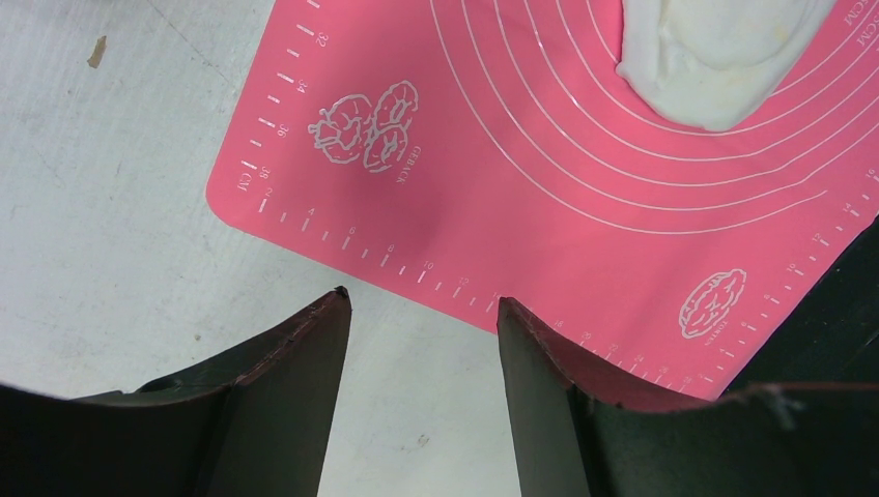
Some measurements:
Question: Lateral shift needed to align the end effector with the dough? (Unit: cm) No need to be exact. Answer in a sentence.
Answer: Taken left-right from the claw, the dough is located 12cm right.

Question: How far does the arm still need to advance before the fingertips are even with the dough? (Unit: cm) No need to be exact. Answer in a sentence.
Answer: The forward offset of the dough from the gripper's fingertips along the gripper's pointing direction is 10cm.

